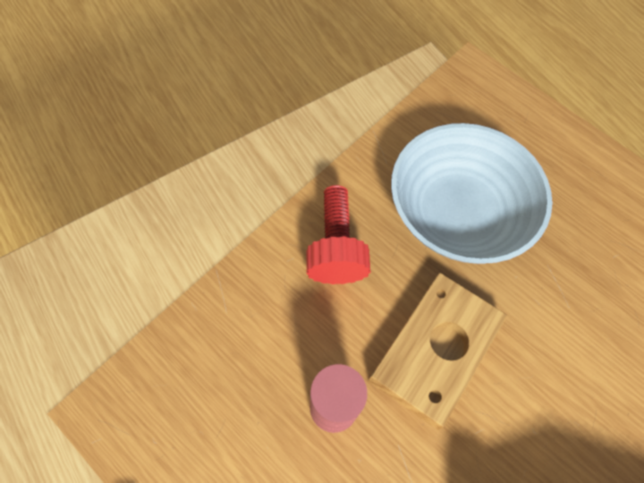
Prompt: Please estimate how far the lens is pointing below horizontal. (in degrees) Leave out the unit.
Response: 65

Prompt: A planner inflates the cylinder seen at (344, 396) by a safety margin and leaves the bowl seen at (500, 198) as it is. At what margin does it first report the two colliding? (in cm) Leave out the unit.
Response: 9

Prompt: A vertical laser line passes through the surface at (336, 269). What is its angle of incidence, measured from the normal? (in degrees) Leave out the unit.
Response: 90

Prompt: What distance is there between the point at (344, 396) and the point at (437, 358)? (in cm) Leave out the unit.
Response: 7

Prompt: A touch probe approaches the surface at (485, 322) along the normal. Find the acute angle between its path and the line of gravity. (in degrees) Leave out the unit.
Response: 0

